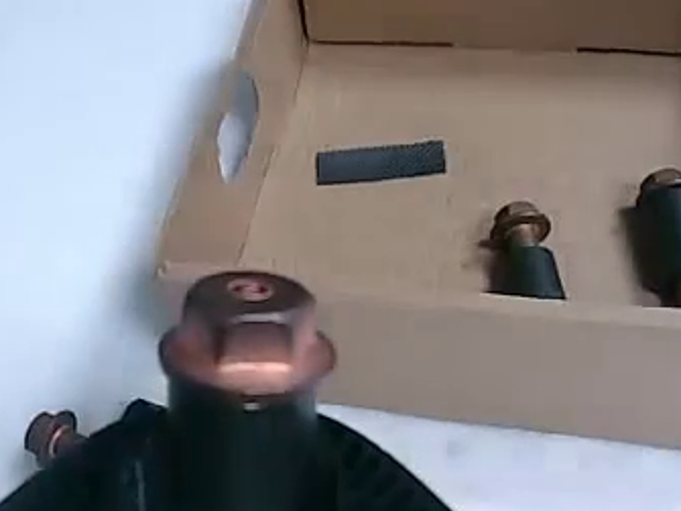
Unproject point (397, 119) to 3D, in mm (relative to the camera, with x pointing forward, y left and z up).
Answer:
(387, -23, 56)

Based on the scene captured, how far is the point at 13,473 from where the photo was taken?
30.2 cm

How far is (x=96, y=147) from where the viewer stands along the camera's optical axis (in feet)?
1.314

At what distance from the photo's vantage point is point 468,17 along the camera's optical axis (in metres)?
0.397

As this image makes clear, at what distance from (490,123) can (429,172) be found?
3.6 centimetres

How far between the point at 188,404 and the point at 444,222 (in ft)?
0.786

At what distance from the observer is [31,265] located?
1.182ft

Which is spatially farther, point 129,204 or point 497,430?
point 129,204

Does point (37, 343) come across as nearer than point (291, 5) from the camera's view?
Yes

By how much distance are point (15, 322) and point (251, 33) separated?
0.465 feet

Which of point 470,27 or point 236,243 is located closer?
point 236,243

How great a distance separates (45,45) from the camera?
0.451 meters

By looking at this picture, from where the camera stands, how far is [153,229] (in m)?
0.366

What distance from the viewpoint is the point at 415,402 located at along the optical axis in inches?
11.65

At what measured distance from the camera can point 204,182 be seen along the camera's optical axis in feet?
1.015

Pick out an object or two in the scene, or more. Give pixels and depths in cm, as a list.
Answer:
- cardboard box [517, 359]: 26.7 cm

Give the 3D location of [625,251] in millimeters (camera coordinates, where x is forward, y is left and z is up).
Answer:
(330, -99, 1)

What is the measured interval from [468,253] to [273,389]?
0.749ft
